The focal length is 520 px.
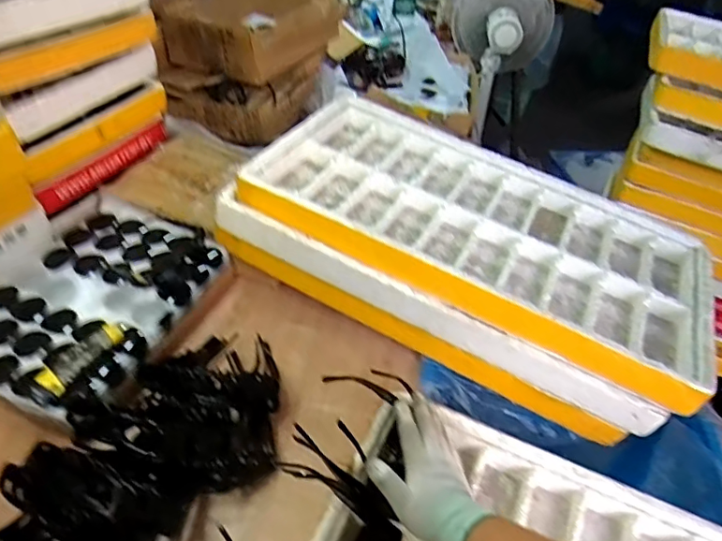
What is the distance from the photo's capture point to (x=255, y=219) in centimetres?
79.7

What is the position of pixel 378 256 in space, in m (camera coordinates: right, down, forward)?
(0.026, -0.019, 0.749)

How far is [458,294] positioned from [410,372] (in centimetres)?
19.9

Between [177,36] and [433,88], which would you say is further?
[433,88]

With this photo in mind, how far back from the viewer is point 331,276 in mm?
804

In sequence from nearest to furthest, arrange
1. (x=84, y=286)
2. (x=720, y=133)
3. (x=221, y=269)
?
1. (x=84, y=286)
2. (x=221, y=269)
3. (x=720, y=133)

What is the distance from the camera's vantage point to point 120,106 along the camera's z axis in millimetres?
1022

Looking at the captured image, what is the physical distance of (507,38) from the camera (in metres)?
1.645

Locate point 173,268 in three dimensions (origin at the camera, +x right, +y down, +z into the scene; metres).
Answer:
(-0.322, -0.004, 0.903)

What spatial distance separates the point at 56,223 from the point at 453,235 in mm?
730

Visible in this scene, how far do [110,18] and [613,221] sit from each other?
3.121 feet

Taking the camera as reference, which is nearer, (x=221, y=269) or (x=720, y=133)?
(x=221, y=269)

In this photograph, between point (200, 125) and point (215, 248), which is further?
point (200, 125)

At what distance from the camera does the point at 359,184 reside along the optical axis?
903 millimetres

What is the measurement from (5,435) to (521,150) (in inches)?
102.82

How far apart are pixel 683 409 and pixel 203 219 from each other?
83.5cm

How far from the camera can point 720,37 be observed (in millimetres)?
1270

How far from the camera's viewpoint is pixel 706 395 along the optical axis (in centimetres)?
65.1

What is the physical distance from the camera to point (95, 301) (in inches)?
33.09

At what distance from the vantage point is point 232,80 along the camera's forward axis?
1.285 metres

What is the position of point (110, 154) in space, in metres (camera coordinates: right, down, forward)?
(-0.490, -0.226, 1.030)

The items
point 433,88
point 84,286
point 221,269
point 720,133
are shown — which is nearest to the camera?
point 84,286

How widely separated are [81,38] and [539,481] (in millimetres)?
1005
